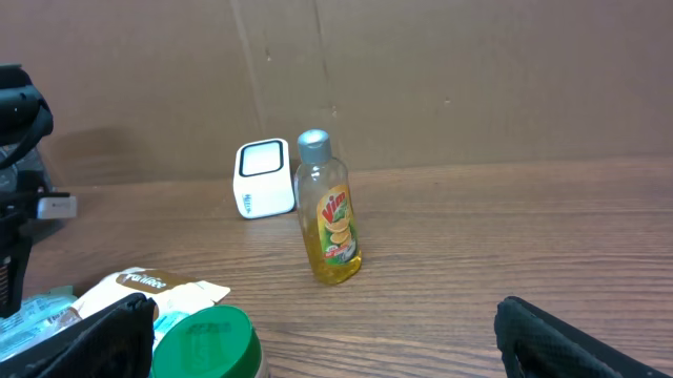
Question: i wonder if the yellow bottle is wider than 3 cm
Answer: yes

